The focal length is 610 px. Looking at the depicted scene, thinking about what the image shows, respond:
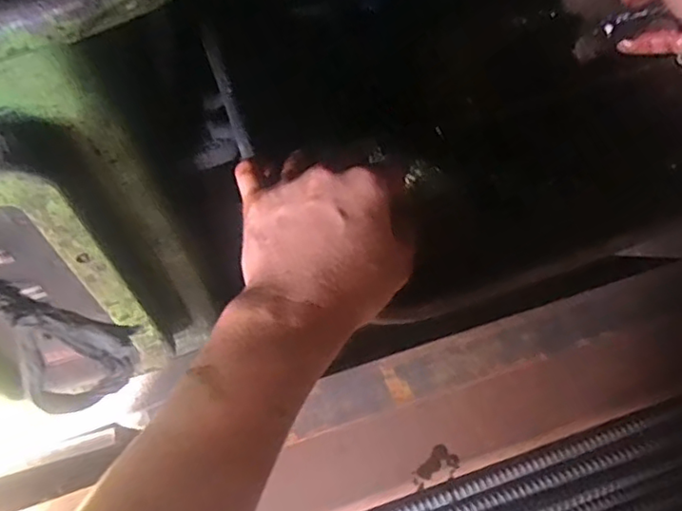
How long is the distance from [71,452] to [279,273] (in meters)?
0.453

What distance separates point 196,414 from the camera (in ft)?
0.861

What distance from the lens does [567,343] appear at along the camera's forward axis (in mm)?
601

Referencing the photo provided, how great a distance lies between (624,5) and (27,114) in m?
0.421

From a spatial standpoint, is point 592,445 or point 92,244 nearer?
point 92,244

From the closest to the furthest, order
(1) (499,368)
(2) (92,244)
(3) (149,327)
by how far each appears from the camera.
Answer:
1. (2) (92,244)
2. (3) (149,327)
3. (1) (499,368)

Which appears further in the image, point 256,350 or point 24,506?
point 24,506

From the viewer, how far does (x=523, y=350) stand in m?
0.597

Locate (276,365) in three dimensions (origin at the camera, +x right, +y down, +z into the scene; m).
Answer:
(-0.031, 0.052, 0.287)

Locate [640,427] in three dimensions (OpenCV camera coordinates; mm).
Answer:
(301, 173, 610)

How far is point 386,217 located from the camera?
34.4 cm

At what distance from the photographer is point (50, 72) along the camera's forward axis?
33.7 centimetres

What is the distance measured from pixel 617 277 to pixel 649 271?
31 mm

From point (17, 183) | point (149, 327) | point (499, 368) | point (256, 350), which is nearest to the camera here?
point (256, 350)

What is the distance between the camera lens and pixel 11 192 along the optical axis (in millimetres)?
341

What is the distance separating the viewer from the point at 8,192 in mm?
340

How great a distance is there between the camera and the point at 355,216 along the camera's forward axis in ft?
1.090

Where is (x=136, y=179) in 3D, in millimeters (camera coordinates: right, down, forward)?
(-143, -54, 425)

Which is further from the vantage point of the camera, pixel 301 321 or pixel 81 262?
pixel 81 262

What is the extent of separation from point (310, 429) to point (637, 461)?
12.86 inches

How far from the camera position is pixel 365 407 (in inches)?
22.81

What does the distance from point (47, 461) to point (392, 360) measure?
0.375 meters

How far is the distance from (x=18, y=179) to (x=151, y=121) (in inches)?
13.53
